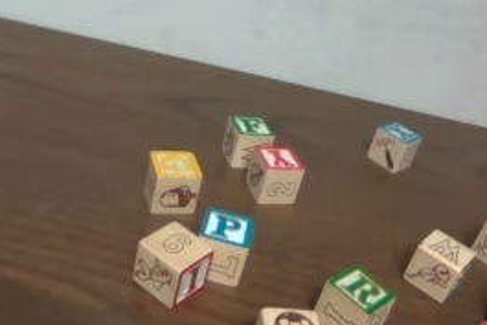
Width across the plain-topped block located at (x=441, y=259), please. I need it in cm. Use a full sentence.

The width across the plain-topped block located at (x=441, y=259) works out to 3.0 centimeters.

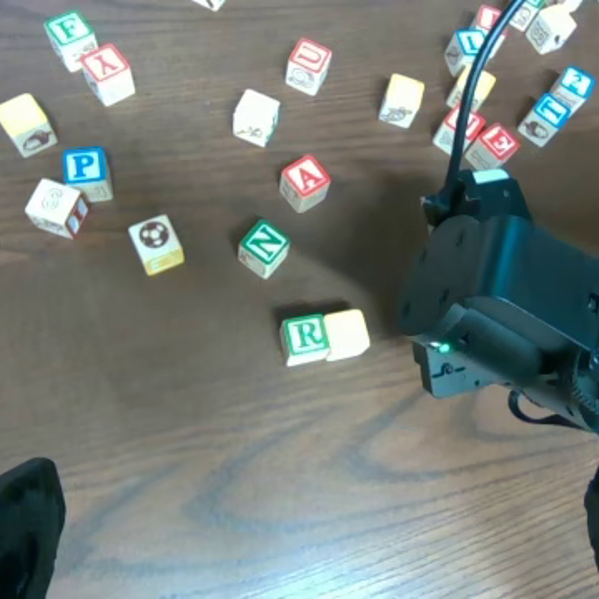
Width across the blue-numbered wooden cube located at (x=89, y=180), please. I need it in cm. Use a full sentence.

The width across the blue-numbered wooden cube located at (x=89, y=180) works out to 3.2 centimeters.

